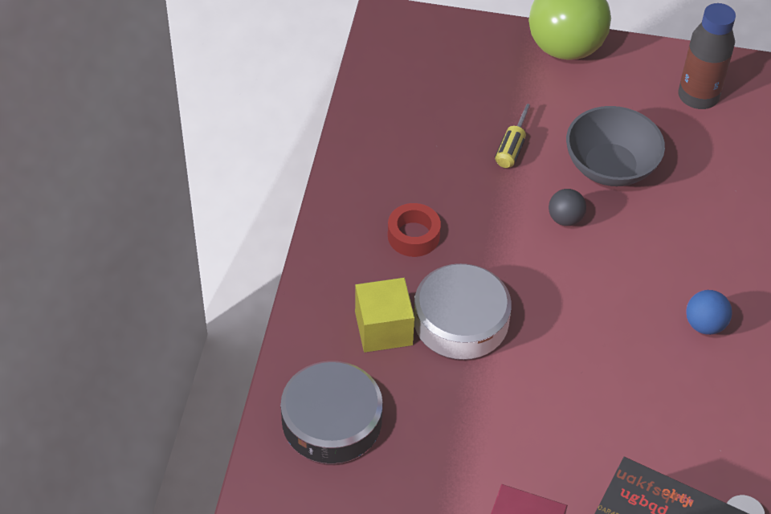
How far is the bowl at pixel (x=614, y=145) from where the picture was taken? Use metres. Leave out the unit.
1.51
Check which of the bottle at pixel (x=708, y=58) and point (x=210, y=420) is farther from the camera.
point (x=210, y=420)
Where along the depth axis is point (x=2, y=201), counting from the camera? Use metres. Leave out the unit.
1.30
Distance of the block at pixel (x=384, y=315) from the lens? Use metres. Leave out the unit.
1.34
